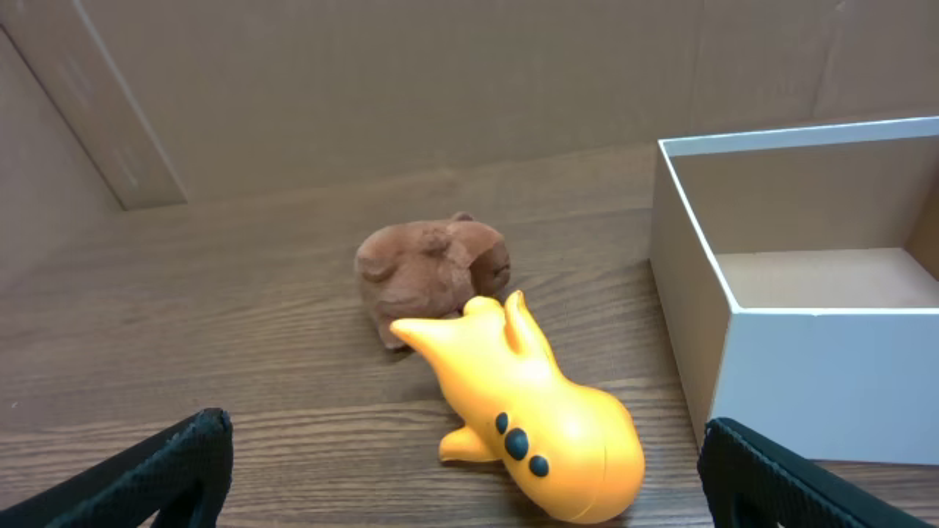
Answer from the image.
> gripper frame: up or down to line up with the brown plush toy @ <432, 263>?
Down
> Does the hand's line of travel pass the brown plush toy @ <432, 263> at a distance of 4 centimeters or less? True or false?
False
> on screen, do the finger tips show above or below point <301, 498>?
Above
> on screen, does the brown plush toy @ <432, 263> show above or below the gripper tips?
Above
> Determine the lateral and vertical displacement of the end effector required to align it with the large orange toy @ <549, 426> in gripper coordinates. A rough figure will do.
3 centimeters right; 8 centimeters down
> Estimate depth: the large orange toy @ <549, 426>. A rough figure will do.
Around 20 centimeters
